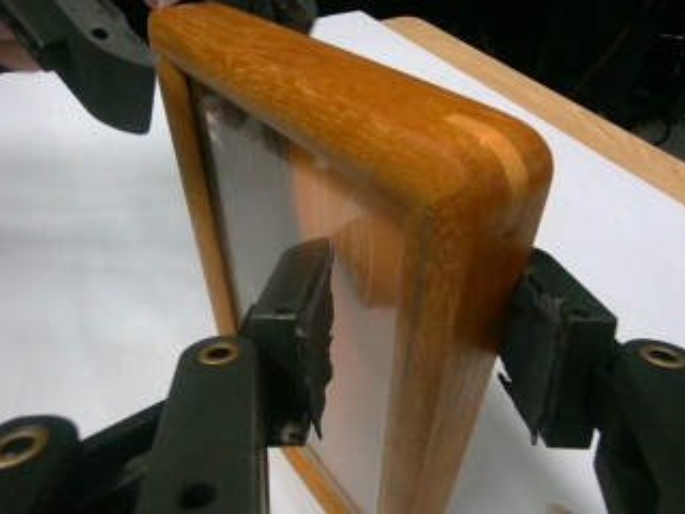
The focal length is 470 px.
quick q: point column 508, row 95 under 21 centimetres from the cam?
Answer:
no
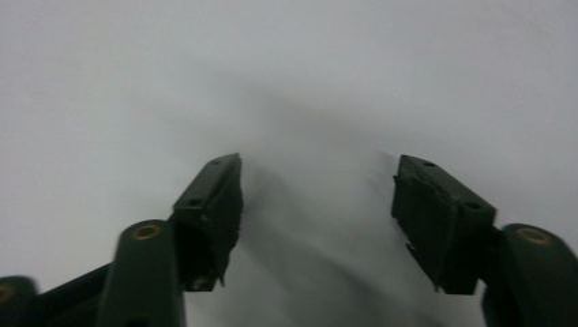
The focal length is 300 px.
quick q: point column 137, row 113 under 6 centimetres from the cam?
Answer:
no
